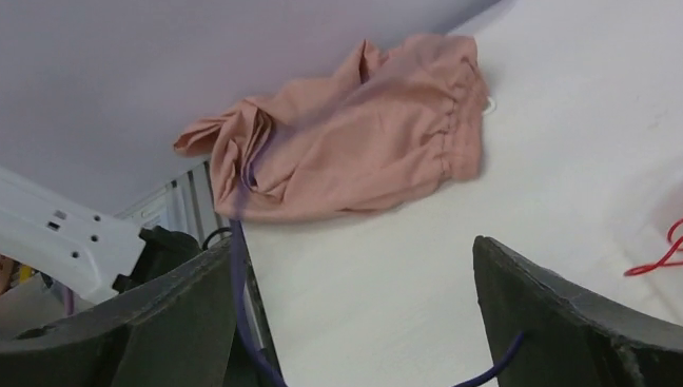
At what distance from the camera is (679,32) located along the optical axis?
0.51 metres

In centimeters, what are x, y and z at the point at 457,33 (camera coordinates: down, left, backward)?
(-24.1, -17.5, -67.6)

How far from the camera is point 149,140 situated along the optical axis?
2.238ft

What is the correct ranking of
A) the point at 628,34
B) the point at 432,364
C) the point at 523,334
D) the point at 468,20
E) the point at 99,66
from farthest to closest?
1. the point at 468,20
2. the point at 99,66
3. the point at 628,34
4. the point at 432,364
5. the point at 523,334

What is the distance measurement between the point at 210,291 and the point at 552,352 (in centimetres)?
8.0

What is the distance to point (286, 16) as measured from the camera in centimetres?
63.6

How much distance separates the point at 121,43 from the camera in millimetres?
589

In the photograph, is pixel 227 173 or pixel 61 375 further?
pixel 227 173

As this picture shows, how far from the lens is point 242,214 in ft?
1.89

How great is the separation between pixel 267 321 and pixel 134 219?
1.101 feet

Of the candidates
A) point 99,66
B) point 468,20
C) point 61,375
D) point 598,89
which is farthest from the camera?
point 468,20

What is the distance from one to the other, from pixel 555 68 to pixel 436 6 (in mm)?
234

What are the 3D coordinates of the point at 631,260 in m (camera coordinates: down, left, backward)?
(0.057, -0.245, -0.372)

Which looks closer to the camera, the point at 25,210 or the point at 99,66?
the point at 25,210

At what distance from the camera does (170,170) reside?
0.72 metres

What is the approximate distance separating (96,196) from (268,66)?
1.081 ft

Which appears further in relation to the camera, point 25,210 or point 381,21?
point 381,21

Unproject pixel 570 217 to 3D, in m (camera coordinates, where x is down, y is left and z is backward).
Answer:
(0.023, -0.216, -0.419)

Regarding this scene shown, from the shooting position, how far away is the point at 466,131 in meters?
0.51

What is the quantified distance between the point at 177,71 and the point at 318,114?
0.21 metres

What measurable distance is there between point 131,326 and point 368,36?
2.213 ft

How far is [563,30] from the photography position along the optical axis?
58.8 cm

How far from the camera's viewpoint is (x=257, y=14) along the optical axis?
0.62m
